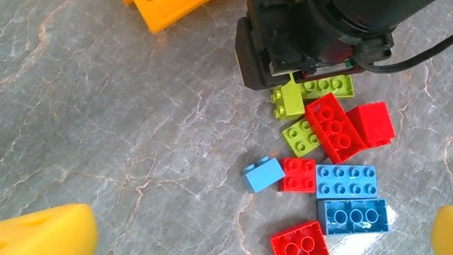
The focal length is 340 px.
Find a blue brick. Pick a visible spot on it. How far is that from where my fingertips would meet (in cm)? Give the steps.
Where the fingertips would meet: at (263, 220), depth ~ 9.4 cm
Blue brick: at (354, 215), depth ~ 32.8 cm
Ahead = object depth - fingertip depth = 32.8 - 9.4 = 23.4 cm
Right of the fingertips ~ 9.1 cm
Down from the fingertips ~ 8.2 cm
Straight-line distance = sqrt(ahead**2 + right**2 + down**2) = sqrt(23.4**2 + 9.1**2 + 8.2**2) = 26.4 cm
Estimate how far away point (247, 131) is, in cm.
34.6
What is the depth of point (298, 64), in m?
0.237
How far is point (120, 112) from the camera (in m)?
0.327
